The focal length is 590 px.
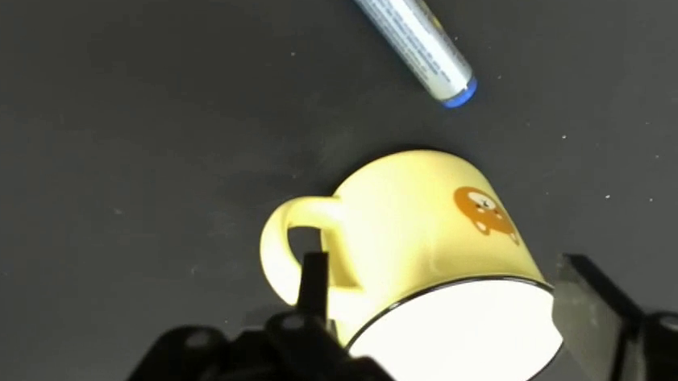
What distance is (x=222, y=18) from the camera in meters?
0.224

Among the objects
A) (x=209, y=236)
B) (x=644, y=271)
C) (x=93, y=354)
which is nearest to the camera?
(x=209, y=236)

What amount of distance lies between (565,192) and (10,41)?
0.265 meters

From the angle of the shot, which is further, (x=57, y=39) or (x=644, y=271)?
(x=644, y=271)

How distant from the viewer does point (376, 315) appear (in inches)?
8.43

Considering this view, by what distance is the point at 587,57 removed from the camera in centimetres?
26.2

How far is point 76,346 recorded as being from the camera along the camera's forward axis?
1.095 ft

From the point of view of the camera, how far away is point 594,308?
0.465 feet

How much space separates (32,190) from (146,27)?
9.6cm

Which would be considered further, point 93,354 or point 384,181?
point 93,354

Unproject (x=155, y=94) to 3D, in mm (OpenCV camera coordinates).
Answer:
(-74, -38, 240)

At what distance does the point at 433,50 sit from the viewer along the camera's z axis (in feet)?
0.787

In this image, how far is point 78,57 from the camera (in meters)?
0.224

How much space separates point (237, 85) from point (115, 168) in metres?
0.068

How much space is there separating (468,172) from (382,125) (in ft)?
0.148

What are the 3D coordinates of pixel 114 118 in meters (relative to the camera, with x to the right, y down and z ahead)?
(-0.092, -0.030, 0.244)

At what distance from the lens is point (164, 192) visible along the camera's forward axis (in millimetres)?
273
